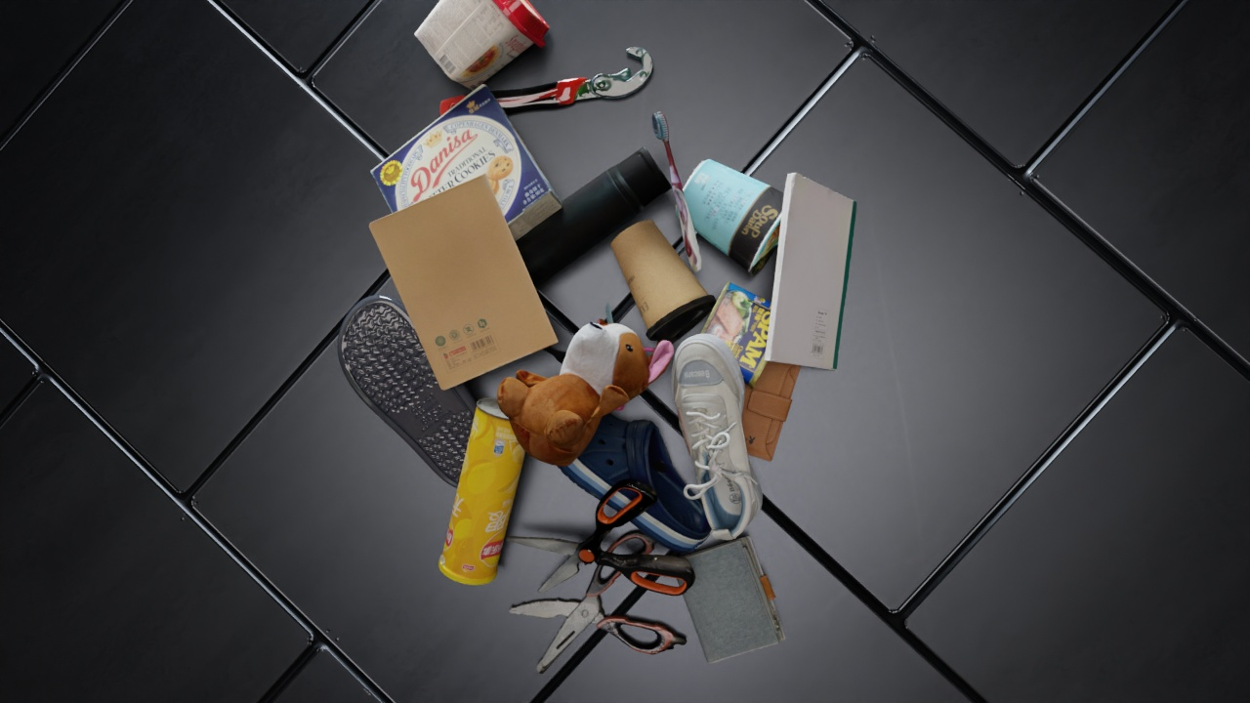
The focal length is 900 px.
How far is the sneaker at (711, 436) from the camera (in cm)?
101.6
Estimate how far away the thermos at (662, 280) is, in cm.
106.7
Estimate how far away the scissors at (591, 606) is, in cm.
109.5
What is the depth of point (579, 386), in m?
0.924
